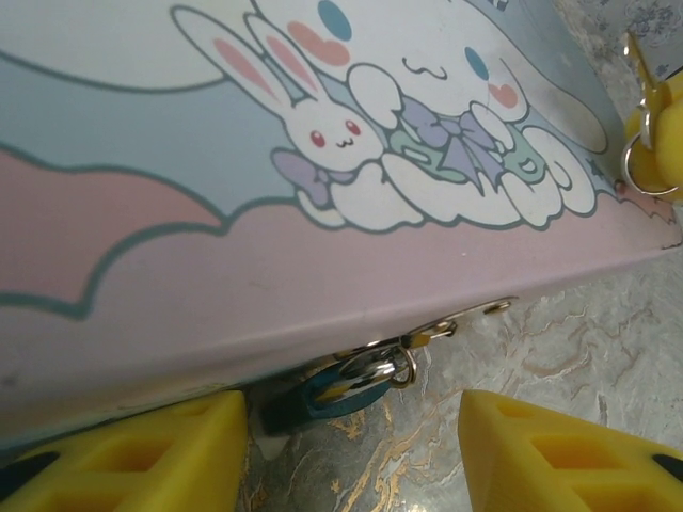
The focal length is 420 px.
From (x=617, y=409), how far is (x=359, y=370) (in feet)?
0.555

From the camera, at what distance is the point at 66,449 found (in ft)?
0.214

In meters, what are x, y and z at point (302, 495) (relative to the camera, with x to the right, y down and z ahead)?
(-0.009, 0.060, 0.105)

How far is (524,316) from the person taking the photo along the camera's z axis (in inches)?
7.34

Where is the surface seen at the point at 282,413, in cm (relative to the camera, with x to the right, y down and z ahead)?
(-1.5, 4.2, 11.1)

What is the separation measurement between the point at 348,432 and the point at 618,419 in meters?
0.146

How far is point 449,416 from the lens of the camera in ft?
0.462

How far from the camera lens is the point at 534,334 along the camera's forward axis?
0.605 ft

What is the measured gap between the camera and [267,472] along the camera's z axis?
0.102m

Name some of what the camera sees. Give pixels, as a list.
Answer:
- metal hasp (498, 306)
- single metal key ring (640, 171)

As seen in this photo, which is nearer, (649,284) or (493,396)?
(493,396)

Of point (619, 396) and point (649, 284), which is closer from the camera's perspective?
point (619, 396)

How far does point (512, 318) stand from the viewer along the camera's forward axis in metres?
0.182

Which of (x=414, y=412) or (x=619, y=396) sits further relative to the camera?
(x=619, y=396)

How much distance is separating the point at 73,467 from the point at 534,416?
2.99 inches

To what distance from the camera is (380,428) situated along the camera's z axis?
125 mm

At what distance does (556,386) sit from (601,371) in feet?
0.131

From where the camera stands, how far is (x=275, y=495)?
0.101 meters
